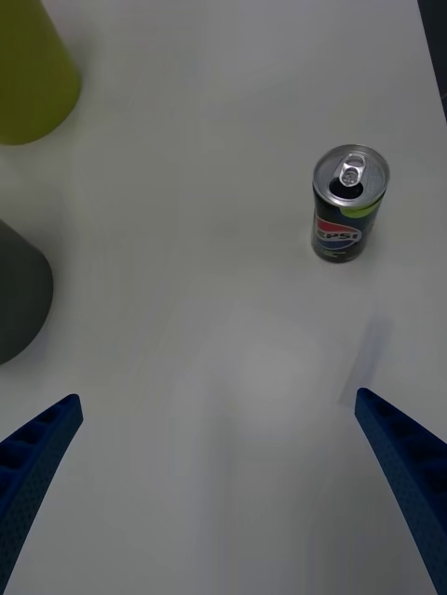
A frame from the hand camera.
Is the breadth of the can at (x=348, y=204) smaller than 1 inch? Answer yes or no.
no
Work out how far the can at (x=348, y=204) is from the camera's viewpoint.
The depth is 25.1 centimeters.
